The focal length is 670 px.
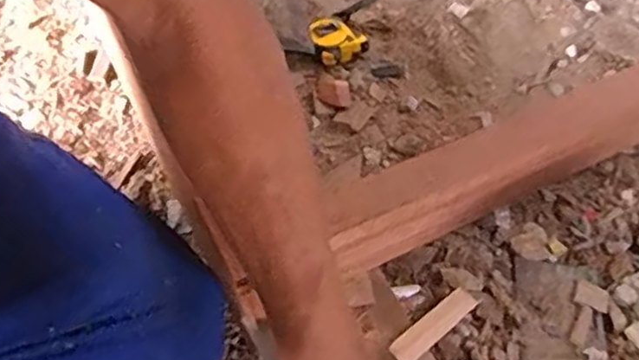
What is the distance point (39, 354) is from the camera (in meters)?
0.512

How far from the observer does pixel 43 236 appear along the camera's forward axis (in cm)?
50.9

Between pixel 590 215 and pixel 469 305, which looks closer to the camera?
pixel 469 305

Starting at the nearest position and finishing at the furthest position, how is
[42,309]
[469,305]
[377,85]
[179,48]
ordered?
[179,48] → [42,309] → [469,305] → [377,85]

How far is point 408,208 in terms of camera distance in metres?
0.582

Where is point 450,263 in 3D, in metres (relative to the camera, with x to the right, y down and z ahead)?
(0.136, 0.086, 0.693)

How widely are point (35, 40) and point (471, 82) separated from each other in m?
0.589

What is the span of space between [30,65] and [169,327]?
484 mm

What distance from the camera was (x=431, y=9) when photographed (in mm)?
943

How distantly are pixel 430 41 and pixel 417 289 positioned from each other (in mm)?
388

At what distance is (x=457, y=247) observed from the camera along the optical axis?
71.0 centimetres

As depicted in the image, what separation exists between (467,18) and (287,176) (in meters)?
0.669

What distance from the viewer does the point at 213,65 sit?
338 mm

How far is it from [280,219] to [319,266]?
0.031 metres

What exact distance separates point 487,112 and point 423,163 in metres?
0.299

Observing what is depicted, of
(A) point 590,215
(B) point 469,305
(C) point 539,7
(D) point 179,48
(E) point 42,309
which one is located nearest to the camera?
(D) point 179,48

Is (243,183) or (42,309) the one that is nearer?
(243,183)

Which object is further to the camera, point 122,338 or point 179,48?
point 122,338

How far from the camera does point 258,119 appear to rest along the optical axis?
34.4 cm

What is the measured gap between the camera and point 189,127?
13.81 inches

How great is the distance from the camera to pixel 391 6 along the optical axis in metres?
0.936

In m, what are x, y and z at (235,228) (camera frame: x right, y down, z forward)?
(-0.045, 0.026, 0.362)

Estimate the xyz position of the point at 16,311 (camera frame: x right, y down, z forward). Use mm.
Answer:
(-224, 98, 499)
